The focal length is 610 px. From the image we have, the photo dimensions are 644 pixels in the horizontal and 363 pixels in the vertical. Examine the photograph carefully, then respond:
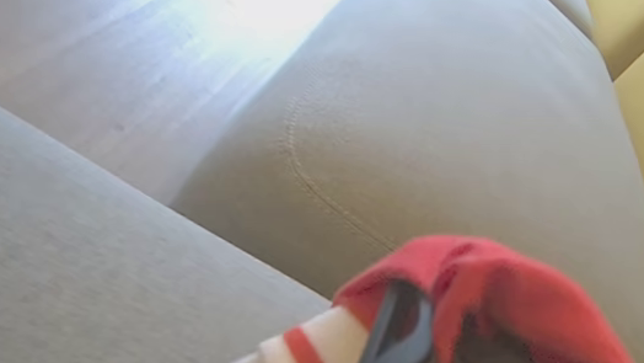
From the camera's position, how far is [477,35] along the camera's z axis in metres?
0.874

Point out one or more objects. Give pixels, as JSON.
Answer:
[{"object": "garment", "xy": [515, 310]}]

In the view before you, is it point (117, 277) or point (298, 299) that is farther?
point (298, 299)

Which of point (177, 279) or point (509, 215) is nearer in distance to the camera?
point (177, 279)

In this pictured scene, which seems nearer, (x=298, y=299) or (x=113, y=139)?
(x=298, y=299)

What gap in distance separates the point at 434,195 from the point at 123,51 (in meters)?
0.665

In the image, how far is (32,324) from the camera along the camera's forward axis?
0.259 metres

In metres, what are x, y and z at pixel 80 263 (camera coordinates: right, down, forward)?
(-0.105, 0.036, 0.289)

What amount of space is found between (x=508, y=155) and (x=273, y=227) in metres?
0.305

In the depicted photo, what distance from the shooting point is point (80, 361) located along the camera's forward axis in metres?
0.258

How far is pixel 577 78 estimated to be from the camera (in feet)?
3.448

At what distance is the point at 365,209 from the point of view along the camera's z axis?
0.512 meters

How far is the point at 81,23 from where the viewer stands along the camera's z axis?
1.006m

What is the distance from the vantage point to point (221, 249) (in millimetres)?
351

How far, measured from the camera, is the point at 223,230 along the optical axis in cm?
51.2

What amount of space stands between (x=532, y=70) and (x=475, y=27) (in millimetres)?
117

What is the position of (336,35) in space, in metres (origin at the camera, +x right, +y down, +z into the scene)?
(0.015, -0.161, 0.673)

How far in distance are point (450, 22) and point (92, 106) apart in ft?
1.683
